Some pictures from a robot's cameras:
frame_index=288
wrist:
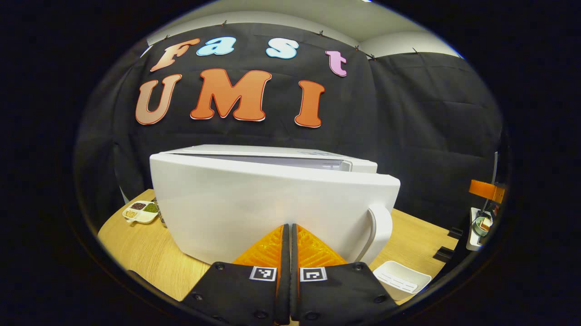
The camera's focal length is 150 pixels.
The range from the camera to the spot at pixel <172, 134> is 518 millimeters.
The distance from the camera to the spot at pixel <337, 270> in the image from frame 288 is 62 millimeters.
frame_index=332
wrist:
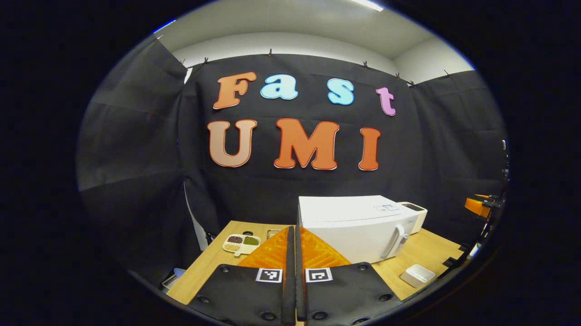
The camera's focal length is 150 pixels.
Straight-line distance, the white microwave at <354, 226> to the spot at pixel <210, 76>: 1293 millimeters.
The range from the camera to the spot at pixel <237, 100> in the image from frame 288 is 588 millimeters.
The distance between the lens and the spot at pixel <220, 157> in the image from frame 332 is 814 millimeters.
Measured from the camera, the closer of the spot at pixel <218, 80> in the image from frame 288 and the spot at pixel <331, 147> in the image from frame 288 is the spot at pixel <218, 80> in the image from frame 288.
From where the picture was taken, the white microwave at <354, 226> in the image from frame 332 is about 342 millimeters away.
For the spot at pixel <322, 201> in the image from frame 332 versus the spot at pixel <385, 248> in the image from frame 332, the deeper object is the spot at pixel <322, 201> in the image from frame 332.
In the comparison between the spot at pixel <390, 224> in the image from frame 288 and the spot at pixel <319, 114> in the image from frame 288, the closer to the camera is the spot at pixel <390, 224> in the image from frame 288.
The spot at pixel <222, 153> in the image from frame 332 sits 809 millimeters from the camera.
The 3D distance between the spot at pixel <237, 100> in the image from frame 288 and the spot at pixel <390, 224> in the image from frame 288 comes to 726 millimeters.
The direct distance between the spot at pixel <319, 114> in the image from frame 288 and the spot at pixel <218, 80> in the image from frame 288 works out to 580 millimeters.
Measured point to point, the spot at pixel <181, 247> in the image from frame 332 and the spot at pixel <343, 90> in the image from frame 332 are 1588 millimeters apart.
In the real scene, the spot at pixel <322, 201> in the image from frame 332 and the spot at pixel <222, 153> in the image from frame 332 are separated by 653 millimeters, point to point.
